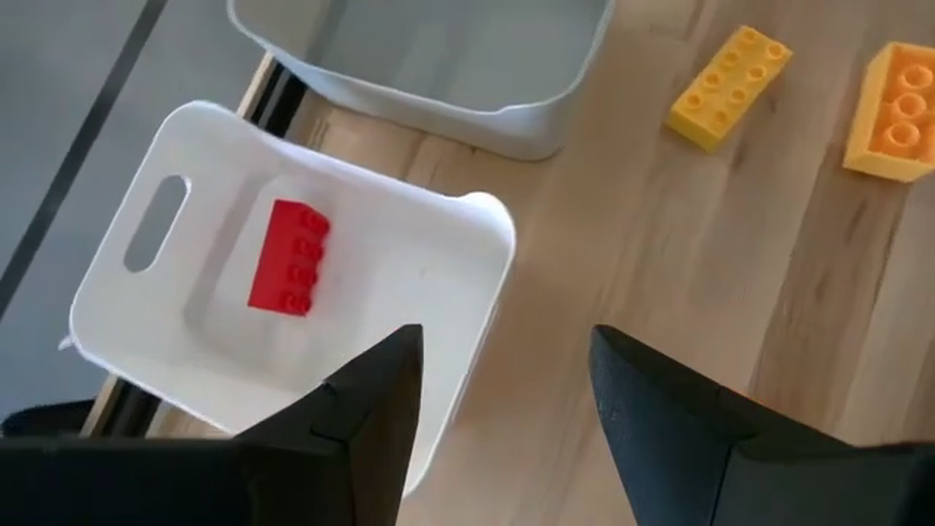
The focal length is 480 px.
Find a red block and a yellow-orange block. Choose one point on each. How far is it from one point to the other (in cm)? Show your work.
Red block: pixel (297, 231), depth ≈ 26.9 cm
Yellow-orange block: pixel (709, 108), depth ≈ 25.5 cm
Offset in the image plane ≈ 23.7 cm
Depth offset = 26.9 - 25.5 = 1.4 cm
Total distance = √(offset in the image plane² + depth offset²) = √(23.7² + 1.4²) = 23.7 cm
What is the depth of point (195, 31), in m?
1.441
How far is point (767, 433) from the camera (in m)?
0.062
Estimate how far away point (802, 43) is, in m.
0.271
